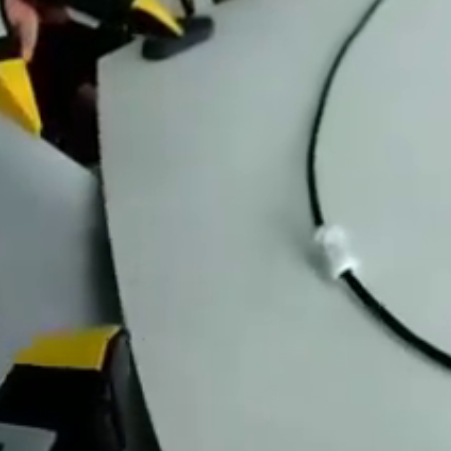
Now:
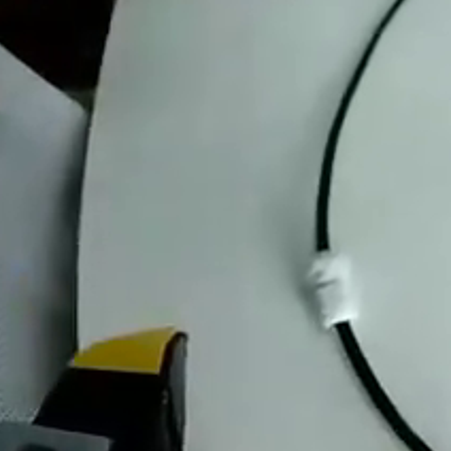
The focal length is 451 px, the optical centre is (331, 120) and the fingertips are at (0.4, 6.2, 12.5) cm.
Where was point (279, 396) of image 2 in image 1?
[308, 336]
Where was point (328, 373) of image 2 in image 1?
[341, 311]
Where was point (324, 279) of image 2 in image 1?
[324, 244]
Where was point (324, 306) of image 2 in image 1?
[330, 265]
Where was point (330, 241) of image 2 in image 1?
[324, 217]
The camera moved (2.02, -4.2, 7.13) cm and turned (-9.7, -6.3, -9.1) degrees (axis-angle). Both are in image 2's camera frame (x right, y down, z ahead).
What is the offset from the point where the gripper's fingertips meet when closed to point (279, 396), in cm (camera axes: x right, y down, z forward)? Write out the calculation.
Same point in image 1: (308, 336)
Lens distortion: too large to triangulate
Depth by eye ≈ 16.4 cm
Right of the camera ≈ -2.2 cm
Down from the camera ≈ 11.7 cm
Offset = (right, down, depth) − fingertips = (-2.2, 11.7, 16.4) − (0.4, 6.2, 12.5) = (-2.6, 5.5, 3.9) cm
Would the fingertips close on that exact spot? no
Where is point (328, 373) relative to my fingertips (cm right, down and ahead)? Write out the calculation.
Same point in image 1: (341, 311)
Lens distortion: too large to triangulate
Depth by eye ≈ 16.9 cm
Right of the camera ≈ -0.1 cm
Down from the camera ≈ 10.7 cm
Offset = (right, down, depth) − fingertips = (-0.1, 10.7, 16.9) − (0.4, 6.2, 12.5) = (-0.5, 4.5, 4.4) cm
Would the fingertips close on that exact spot? no
